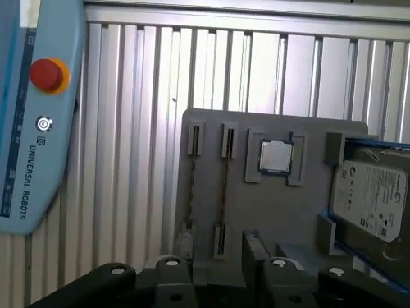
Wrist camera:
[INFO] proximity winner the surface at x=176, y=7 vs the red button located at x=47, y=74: the red button located at x=47, y=74
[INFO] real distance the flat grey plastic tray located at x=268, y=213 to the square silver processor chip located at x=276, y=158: 6.4 cm
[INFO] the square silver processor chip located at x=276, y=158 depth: 34.9 cm
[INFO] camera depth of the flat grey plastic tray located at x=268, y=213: 36.5 cm
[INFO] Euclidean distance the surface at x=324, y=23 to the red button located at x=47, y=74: 29.5 cm
